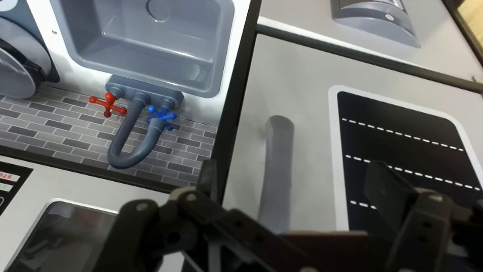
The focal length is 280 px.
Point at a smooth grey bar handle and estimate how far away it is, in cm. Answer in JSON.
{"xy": [274, 212], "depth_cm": 14.2}
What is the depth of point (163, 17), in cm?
45.9
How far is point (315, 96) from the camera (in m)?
0.245
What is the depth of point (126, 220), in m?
0.100
